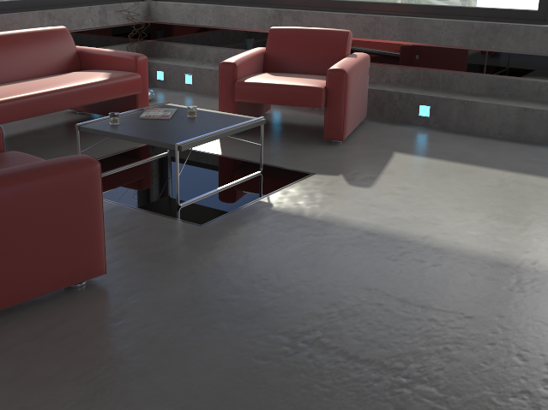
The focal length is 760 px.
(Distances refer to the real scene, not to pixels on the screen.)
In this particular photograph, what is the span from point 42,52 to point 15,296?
13.3 ft

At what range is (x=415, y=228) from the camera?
188 inches

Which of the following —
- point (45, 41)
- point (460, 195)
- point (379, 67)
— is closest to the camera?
point (460, 195)

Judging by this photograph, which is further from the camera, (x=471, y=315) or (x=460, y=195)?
(x=460, y=195)

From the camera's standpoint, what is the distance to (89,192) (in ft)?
12.1

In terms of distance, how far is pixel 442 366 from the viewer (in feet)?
10.6

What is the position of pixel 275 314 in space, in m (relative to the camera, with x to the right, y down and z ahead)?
(0.01, 0.52, 3.63)

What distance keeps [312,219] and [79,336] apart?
195 centimetres

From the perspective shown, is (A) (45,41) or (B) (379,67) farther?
(B) (379,67)

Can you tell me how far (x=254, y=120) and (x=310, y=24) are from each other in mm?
2954

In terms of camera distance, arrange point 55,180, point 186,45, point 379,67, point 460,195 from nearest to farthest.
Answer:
point 55,180 < point 460,195 < point 379,67 < point 186,45

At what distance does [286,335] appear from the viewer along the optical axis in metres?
3.44

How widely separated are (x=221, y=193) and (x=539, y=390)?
279cm

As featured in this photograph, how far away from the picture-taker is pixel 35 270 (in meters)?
3.55

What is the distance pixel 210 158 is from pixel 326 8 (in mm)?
2847

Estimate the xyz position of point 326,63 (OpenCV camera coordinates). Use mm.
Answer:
(489, -1332, 7214)

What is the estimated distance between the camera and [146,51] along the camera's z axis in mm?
9455

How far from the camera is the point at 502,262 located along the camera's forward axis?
14.1ft

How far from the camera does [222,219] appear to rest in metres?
4.84

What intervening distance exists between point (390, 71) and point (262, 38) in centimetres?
158

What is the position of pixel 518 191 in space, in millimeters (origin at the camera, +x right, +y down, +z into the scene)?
(1731, -97, 5540)

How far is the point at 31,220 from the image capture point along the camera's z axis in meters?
3.47

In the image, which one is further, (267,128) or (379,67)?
(379,67)
